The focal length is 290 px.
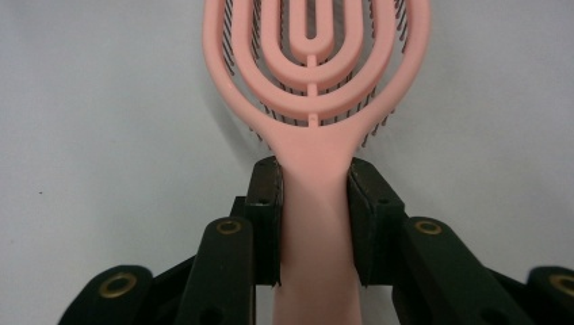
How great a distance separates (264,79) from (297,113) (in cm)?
1.4

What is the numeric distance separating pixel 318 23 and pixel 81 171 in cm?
10.9

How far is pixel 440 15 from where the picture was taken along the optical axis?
133 millimetres

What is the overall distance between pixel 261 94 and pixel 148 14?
0.10m

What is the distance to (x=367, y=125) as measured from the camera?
8.0 cm

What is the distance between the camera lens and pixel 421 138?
115 mm

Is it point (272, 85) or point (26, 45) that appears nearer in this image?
point (272, 85)

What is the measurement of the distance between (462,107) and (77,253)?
0.16 metres

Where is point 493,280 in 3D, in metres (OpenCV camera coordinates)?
(0.036, 0.021, 0.051)

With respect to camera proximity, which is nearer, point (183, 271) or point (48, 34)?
point (183, 271)

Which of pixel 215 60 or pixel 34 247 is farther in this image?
pixel 34 247

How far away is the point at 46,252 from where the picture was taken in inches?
4.35

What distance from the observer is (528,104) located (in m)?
0.12

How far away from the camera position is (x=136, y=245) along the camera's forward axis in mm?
109

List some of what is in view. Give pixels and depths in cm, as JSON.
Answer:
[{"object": "brush", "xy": [314, 75], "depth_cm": 8.2}]

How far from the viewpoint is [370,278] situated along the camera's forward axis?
0.07 m

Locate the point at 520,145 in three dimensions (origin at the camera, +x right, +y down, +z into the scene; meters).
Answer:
(0.090, -0.007, 0.112)

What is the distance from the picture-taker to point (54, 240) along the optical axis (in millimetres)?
112
